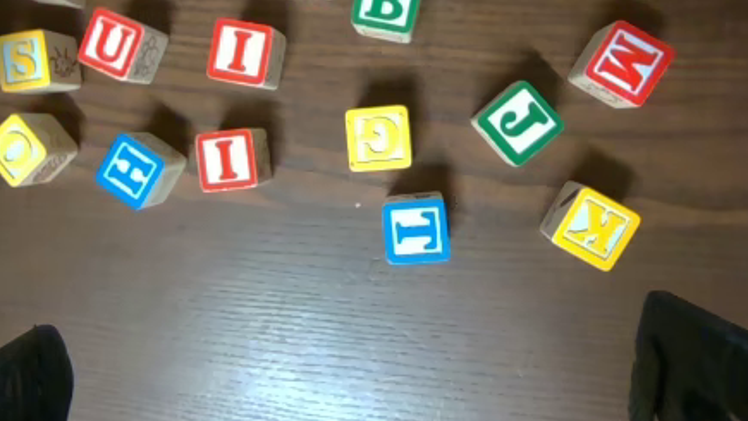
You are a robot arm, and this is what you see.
**Which way would a fan aimed from the green-edged cube near (518, 122) at the yellow-faced cube near (377, 126) push the air, left or right as seen by the camera? Format: JSON**
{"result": "left"}

**Suppose a hand presses on the camera-view left side of the green-edged cube near (518, 122) and shoves it sideways; will the green-edged cube near (518, 122) go away from the gripper or toward the gripper? Format: JSON**
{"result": "away from the gripper"}

